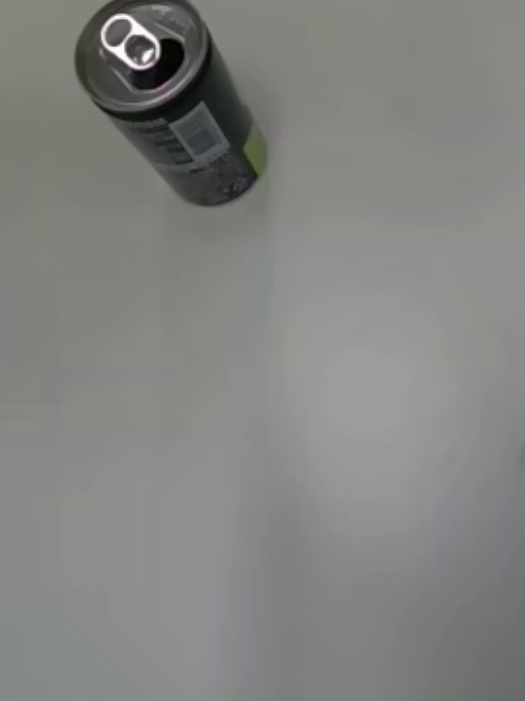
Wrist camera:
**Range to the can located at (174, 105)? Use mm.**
Looks like 276 mm.

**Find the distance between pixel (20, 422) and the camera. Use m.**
Maybe 0.378 m.

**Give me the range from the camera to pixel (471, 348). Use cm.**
Somewhere near 33.5 cm.

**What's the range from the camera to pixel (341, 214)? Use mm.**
The depth is 358 mm.

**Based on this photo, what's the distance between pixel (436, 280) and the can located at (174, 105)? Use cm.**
Just about 14.3 cm.

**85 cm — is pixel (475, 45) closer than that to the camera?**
Yep.

